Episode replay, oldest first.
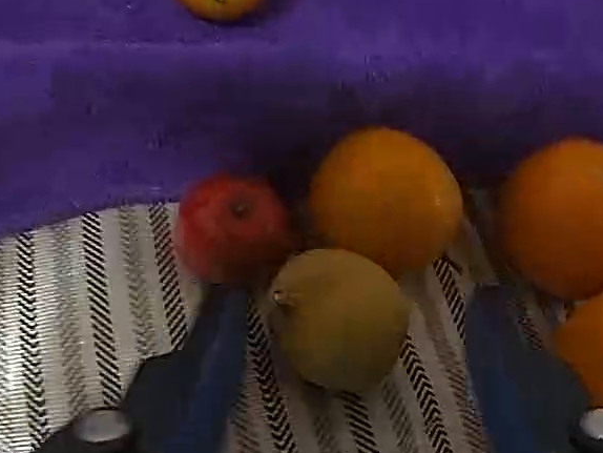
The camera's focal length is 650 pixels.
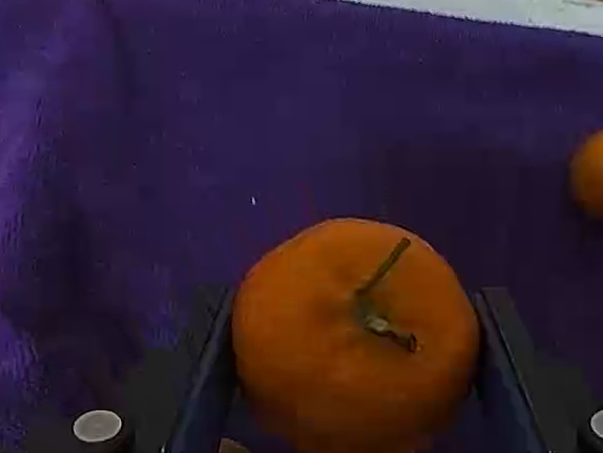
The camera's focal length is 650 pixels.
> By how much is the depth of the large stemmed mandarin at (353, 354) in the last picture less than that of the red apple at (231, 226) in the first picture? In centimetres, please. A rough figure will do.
3
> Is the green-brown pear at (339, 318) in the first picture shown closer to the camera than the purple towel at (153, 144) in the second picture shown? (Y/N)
Y.
